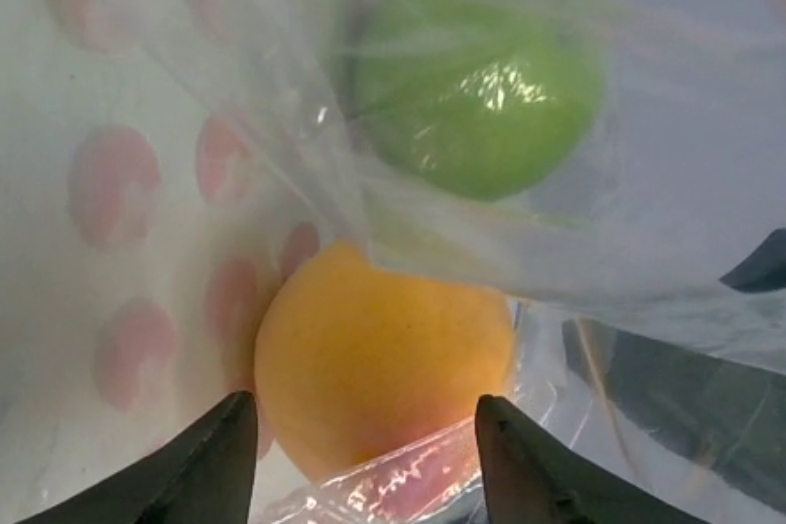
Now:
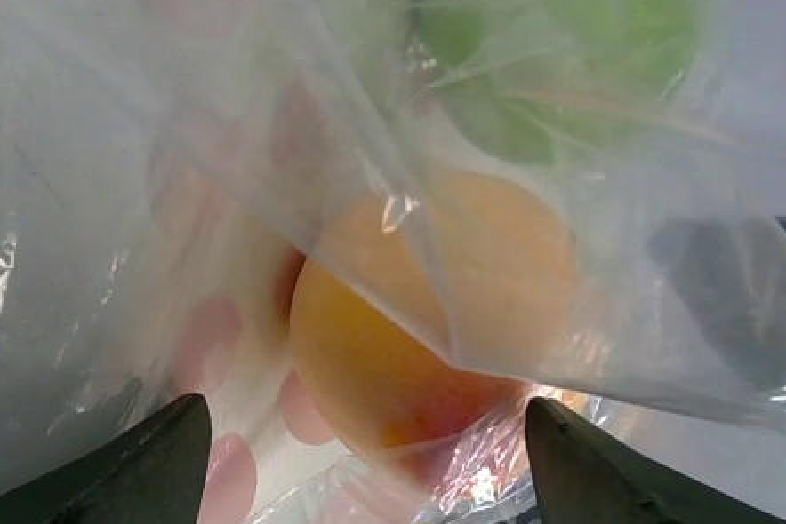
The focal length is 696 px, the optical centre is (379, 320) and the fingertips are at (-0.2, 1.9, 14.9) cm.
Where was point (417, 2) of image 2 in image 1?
[343, 49]
